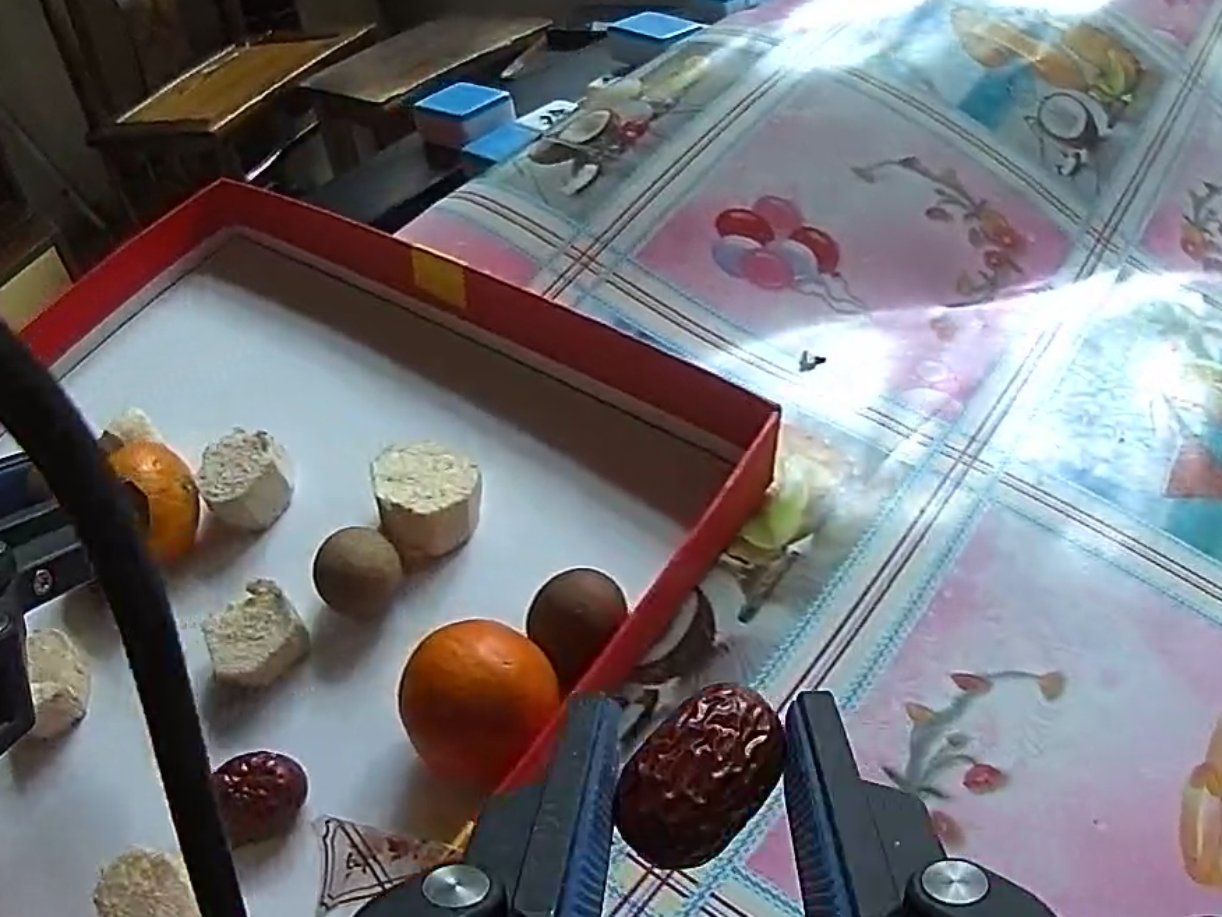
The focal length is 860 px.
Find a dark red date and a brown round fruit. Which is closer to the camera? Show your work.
Dark red date: at (713, 757), depth ≈ 11.3 cm
Brown round fruit: at (581, 606), depth ≈ 18.5 cm
Compare the depths: 11.3 < 18.5
Closer: dark red date
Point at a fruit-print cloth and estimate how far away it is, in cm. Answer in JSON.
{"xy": [1217, 593], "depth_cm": 21.0}
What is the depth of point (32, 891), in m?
0.156
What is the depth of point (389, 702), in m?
0.194
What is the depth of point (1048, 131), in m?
0.324
